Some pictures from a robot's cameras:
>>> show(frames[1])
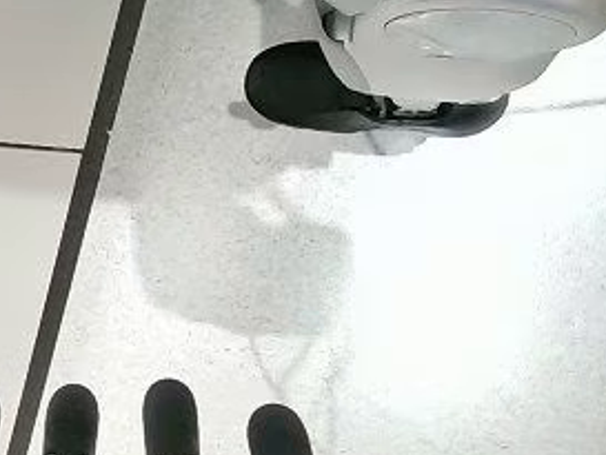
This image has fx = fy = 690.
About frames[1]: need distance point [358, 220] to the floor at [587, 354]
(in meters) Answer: 0.193m
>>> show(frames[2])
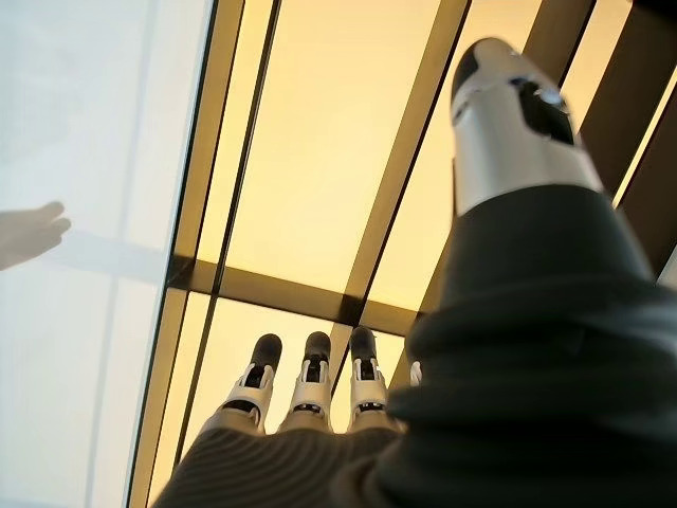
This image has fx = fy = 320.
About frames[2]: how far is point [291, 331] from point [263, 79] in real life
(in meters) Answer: 0.361m
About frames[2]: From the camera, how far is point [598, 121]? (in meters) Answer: 0.518m
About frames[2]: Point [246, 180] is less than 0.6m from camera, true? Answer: Yes
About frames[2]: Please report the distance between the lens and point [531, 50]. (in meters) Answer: 0.471m
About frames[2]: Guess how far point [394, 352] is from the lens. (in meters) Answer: 0.564m
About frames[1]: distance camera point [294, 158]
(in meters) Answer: 0.626m
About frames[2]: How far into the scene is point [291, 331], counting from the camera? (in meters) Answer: 0.508m
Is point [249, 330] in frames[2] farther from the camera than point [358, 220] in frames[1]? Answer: No
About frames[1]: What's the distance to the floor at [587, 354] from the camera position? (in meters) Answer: 0.624m
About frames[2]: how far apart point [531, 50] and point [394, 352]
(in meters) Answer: 0.509m
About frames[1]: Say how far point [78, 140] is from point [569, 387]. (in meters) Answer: 0.431m
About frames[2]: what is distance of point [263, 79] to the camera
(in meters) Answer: 0.434m
